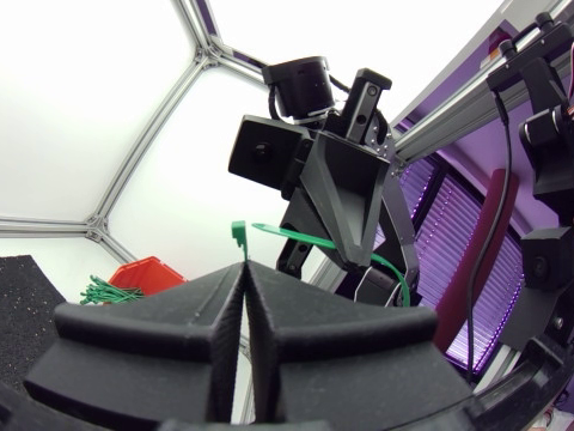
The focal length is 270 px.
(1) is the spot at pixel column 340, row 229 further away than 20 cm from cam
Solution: no
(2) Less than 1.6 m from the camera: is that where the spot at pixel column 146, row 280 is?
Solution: yes
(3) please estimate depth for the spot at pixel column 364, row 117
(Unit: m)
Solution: The camera is 0.160 m from the spot at pixel column 364, row 117.
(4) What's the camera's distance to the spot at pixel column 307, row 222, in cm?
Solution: That's 14.8 cm.
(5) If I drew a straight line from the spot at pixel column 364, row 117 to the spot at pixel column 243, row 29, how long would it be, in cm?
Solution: Roughly 65.6 cm in a straight line.
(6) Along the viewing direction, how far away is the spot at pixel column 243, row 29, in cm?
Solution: 61.2 cm from the camera.
